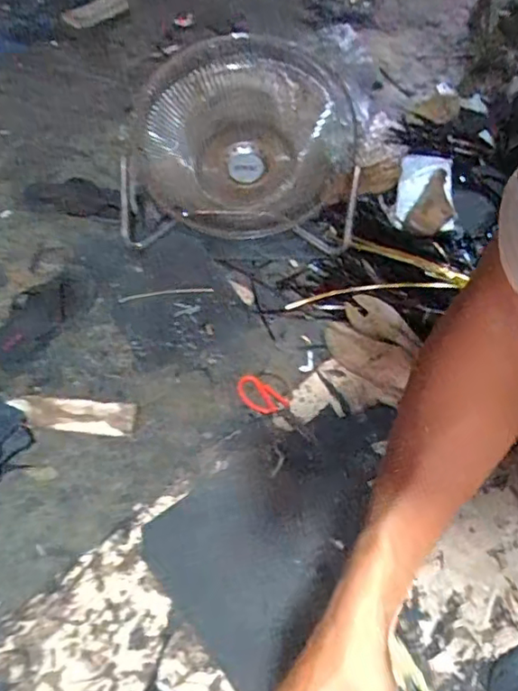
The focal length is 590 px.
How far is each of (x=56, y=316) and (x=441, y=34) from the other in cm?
153.3

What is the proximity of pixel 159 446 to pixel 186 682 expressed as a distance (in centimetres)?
35.5

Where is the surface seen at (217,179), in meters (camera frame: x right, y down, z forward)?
(-0.078, -0.308, 1.092)

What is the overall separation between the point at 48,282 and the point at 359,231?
65.3cm

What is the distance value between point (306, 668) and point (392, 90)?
1.612m

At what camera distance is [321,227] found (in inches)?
52.32

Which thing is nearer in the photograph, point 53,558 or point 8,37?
point 53,558

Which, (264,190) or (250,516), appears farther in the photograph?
(264,190)

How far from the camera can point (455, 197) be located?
51.03 inches

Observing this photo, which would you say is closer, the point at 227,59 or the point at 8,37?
the point at 227,59

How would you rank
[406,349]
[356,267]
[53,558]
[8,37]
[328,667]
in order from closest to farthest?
[328,667] → [53,558] → [406,349] → [356,267] → [8,37]

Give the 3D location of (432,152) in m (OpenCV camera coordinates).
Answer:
(0.423, -0.469, 1.434)

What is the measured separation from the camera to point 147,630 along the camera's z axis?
2.726ft

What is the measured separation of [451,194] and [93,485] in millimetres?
949

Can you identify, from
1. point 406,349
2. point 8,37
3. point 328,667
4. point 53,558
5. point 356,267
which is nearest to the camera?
point 328,667

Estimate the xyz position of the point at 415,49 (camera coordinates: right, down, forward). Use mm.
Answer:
(478, -904, 1789)

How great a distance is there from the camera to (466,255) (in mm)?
1235

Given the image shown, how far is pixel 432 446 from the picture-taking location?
40.1 cm

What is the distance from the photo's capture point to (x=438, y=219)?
4.141ft

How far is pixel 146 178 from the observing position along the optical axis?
119.8 centimetres

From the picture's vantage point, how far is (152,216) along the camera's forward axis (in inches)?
49.67

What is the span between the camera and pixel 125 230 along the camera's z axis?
125.4 centimetres

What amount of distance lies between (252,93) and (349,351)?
0.489 meters
